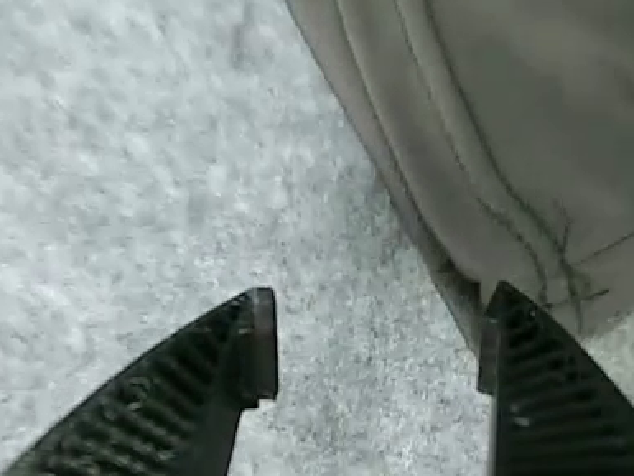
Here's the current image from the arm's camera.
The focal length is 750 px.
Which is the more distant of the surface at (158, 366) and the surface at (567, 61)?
surface at (567, 61)
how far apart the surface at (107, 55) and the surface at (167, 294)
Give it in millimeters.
54
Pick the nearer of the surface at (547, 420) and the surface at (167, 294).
surface at (547, 420)
